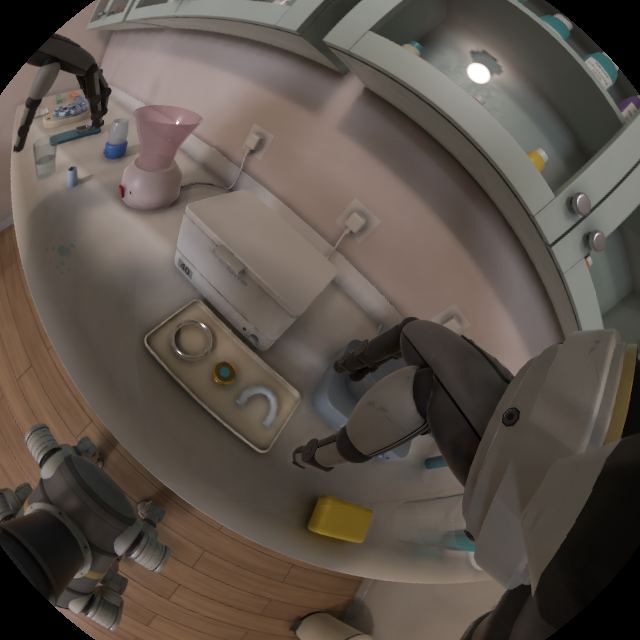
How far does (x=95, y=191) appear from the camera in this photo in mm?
301

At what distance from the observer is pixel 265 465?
0.288 m

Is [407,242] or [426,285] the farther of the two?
[426,285]

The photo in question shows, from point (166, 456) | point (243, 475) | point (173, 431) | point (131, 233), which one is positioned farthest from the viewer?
point (131, 233)

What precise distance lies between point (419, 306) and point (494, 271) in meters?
0.209

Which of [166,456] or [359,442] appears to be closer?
[359,442]

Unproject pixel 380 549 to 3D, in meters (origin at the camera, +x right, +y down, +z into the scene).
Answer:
(0.114, 0.432, 0.283)

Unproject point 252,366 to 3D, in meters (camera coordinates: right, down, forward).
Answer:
(-0.107, 0.074, 0.359)

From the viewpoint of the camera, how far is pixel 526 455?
22 mm

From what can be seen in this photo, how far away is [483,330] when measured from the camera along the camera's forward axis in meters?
0.503

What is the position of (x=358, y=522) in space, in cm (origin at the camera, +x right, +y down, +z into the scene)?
(6.0, 31.7, 27.0)

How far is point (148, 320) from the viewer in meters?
0.292

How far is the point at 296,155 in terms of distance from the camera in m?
0.461

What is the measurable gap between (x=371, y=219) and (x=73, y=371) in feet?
2.008

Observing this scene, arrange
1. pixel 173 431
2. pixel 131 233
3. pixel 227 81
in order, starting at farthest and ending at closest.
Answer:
pixel 227 81 > pixel 131 233 > pixel 173 431

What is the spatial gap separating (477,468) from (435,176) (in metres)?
0.507

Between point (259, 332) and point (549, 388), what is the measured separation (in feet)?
1.171

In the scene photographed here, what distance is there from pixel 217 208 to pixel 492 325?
645 mm

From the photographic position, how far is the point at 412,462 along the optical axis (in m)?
0.441

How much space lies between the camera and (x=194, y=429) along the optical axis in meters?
0.261

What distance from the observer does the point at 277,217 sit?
386 millimetres

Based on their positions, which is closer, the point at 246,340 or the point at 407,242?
the point at 246,340

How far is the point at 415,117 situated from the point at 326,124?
0.656ft
